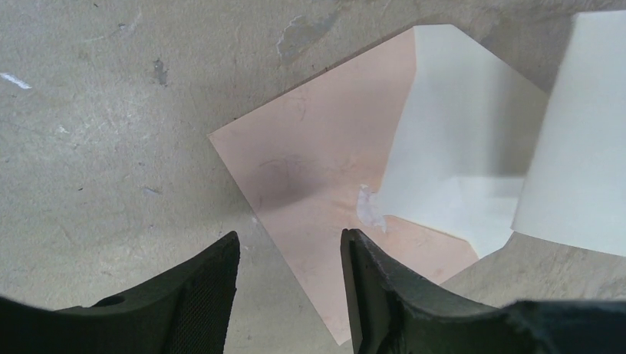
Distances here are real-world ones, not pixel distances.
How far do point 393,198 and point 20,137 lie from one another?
18.0 cm

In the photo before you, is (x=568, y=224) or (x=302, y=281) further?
(x=302, y=281)

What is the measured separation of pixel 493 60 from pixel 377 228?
0.376 ft

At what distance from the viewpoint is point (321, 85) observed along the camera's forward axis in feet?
0.52

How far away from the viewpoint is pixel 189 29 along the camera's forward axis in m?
0.14

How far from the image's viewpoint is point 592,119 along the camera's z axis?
0.14m

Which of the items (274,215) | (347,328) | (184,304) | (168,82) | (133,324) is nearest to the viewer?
(133,324)

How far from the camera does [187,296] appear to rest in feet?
0.27

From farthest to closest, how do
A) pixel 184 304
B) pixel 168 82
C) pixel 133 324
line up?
pixel 168 82, pixel 184 304, pixel 133 324

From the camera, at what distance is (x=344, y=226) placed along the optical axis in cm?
19.0

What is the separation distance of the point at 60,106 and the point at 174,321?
0.11 meters

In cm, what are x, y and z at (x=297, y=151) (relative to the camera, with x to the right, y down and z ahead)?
(-0.8, -1.3, 16.8)

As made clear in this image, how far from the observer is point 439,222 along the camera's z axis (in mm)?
207

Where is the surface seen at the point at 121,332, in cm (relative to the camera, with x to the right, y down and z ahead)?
(-3.2, 2.6, 5.4)

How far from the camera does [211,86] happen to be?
0.15 m

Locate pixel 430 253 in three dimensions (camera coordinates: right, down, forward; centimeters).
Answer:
(7.7, 5.0, 21.3)

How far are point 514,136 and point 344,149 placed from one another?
0.364 feet

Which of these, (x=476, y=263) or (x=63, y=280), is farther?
(x=476, y=263)

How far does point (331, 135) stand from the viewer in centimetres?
16.9

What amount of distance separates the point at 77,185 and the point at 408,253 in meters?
0.18

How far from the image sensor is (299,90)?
0.517 feet

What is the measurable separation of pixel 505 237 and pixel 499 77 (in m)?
0.11
